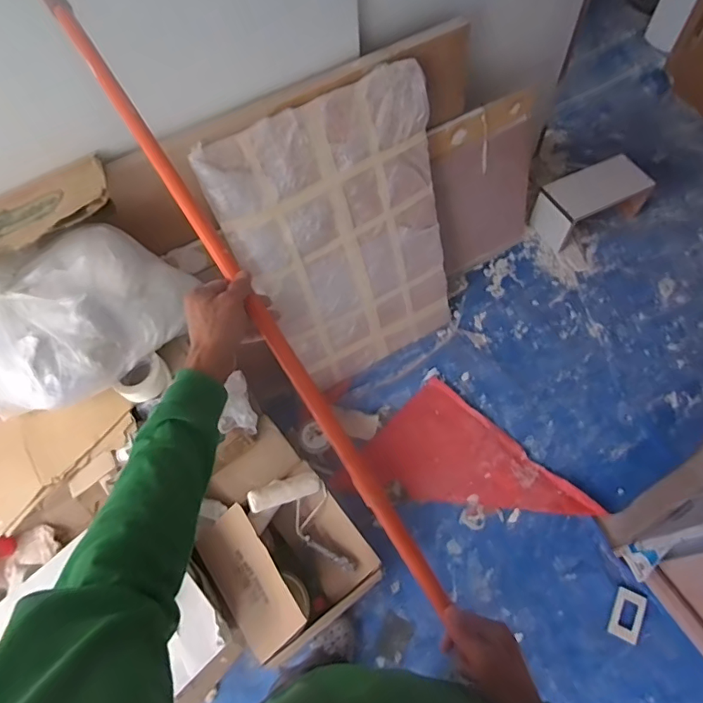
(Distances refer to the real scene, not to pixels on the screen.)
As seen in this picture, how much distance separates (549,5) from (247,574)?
179.9cm

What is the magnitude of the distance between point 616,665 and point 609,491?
0.459m

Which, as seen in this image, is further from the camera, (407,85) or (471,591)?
(471,591)

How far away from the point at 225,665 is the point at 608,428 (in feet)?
4.283

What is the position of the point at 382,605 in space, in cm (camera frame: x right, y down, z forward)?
(8.6, 71.1, 141.2)

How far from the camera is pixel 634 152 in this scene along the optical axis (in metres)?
2.137

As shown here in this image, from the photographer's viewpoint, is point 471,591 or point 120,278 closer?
point 120,278

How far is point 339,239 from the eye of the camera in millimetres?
1403

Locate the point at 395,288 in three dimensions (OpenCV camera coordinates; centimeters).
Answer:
(14.0, -20.0, 160.6)

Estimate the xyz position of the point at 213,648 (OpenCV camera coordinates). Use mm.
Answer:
(-293, 628, 1068)

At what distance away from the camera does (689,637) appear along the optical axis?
4.235ft

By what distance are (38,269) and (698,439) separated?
188.4 centimetres

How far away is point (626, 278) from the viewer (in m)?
1.883

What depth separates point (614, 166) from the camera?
1.851 metres

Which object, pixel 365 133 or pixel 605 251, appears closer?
pixel 365 133

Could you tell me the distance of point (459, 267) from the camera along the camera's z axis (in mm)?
1809

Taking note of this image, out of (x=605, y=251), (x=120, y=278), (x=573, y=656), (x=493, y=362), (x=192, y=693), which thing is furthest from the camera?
(x=605, y=251)

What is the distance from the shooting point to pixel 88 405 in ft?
4.076

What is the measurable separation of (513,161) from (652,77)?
128.9cm

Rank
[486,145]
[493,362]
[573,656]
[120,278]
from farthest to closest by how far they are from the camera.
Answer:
[493,362] → [486,145] → [573,656] → [120,278]

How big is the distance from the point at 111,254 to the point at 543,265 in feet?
4.990

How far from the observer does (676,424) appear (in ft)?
5.357

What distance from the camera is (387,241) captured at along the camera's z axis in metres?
1.487
